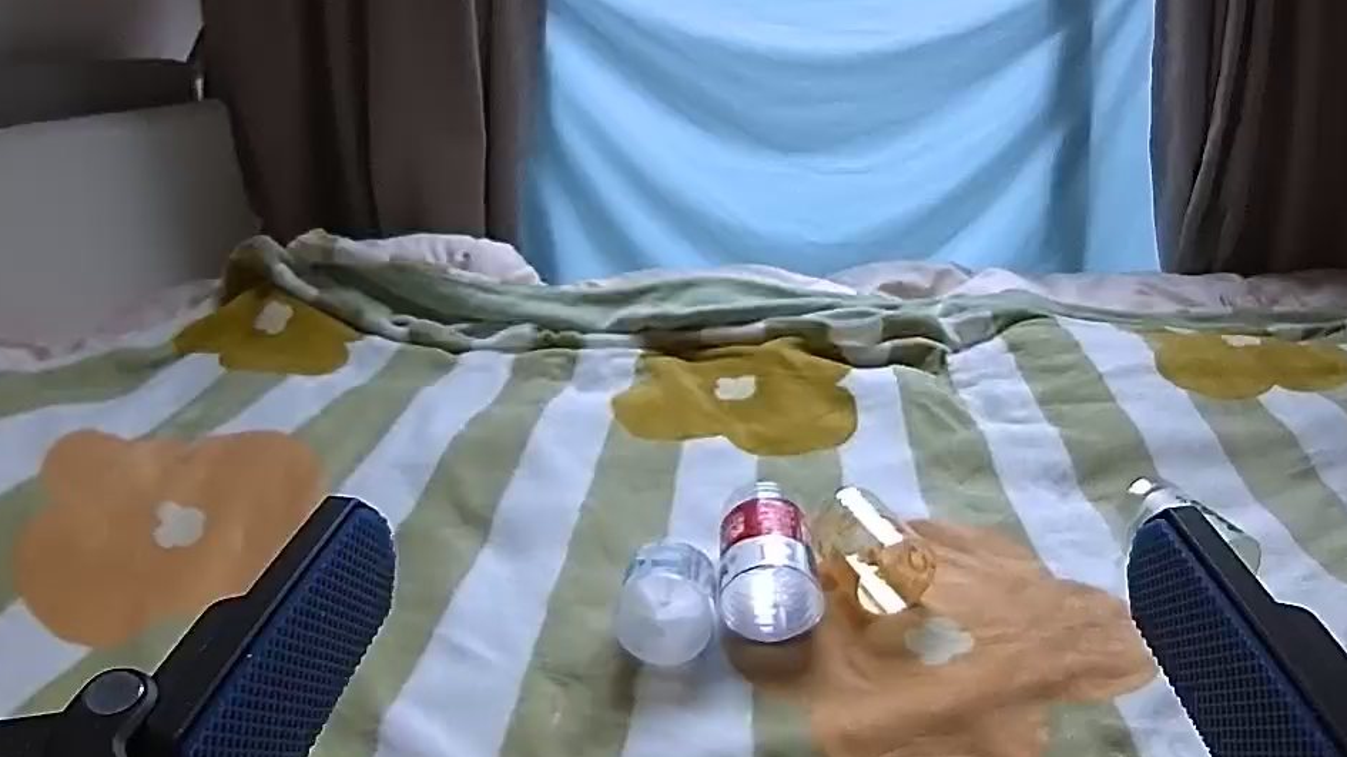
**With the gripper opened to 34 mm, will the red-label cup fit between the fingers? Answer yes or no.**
No.

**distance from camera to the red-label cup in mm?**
512 mm.

